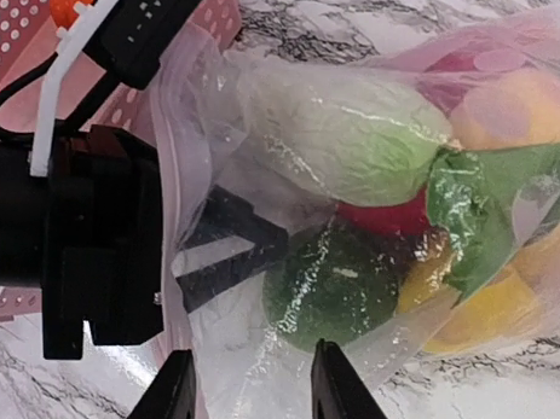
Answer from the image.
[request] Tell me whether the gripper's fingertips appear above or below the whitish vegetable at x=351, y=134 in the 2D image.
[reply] below
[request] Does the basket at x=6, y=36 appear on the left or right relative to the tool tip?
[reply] left
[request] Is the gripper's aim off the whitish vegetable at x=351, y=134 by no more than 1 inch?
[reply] nope
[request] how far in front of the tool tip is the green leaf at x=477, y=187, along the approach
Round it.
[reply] 2 inches
